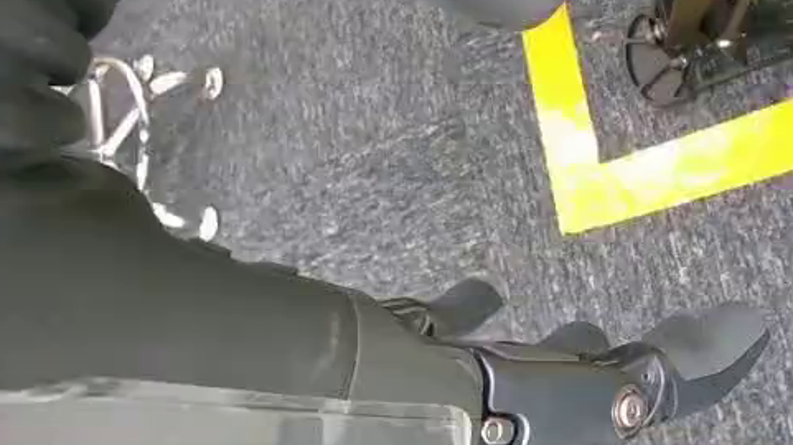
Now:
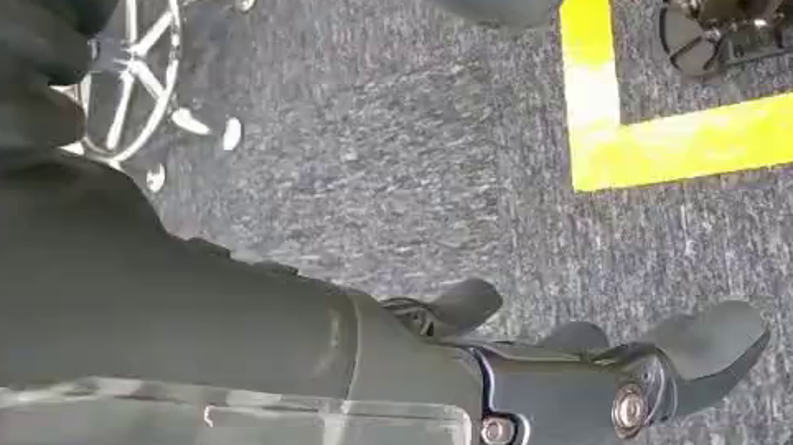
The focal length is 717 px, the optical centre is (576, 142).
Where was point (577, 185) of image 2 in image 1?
[564, 228]
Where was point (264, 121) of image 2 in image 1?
[241, 206]
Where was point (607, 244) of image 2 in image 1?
[601, 284]
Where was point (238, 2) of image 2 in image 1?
[205, 91]
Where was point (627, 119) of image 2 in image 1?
[605, 156]
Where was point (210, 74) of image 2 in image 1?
[182, 167]
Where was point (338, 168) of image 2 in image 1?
[321, 244]
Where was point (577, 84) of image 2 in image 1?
[553, 129]
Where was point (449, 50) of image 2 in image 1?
[421, 111]
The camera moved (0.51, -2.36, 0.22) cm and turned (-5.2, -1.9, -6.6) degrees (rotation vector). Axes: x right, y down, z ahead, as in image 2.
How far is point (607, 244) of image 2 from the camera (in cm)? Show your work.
Match in image 1: (601, 284)
Lens distortion: small
Corrected for the turn = (601, 284) rotated by (5.2, 1.9, 6.6) degrees = (612, 221)
Shift in y = 221 - 244 = -23 px
Pixels from centre = 221 - 142 = 79 px
Depth = (focal length * move down - pixels from centre * move ahead) / shift = (717 * (-2.36) - 79 * 0.22) / (-23) = (-1692.12 - 17.38) / (-23) = -1709.5 / (-23) = 74.3 cm
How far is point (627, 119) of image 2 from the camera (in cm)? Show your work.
Match in image 1: (605, 156)
Lens distortion: small
Corrected for the turn = (605, 156) rotated by (5.2, 1.9, 6.6) degrees = (631, 96)
Shift in y = 96 - 119 = -23 px
Pixels from centre = 96 - 142 = -46 px
Depth = (focal length * move down - pixels from centre * move ahead) / shift = (717 * (-2.36) - (-46) * 0.22) / (-23) = (-1692.12 - (-10.12)) / (-23) = -1682 / (-23) = 73.1 cm
